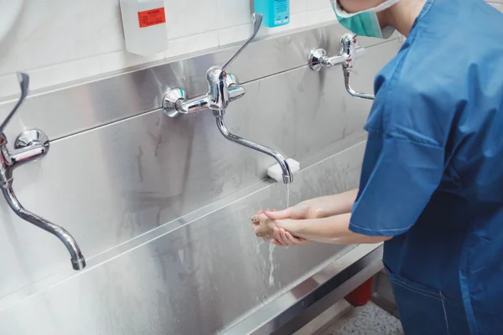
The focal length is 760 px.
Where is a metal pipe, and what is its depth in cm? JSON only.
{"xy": [256, 147], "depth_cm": 162.1}
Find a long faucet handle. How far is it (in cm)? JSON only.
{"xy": [255, 32], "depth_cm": 148.1}
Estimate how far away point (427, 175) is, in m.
1.24
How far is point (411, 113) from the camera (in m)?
1.21
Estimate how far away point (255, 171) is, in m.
1.85
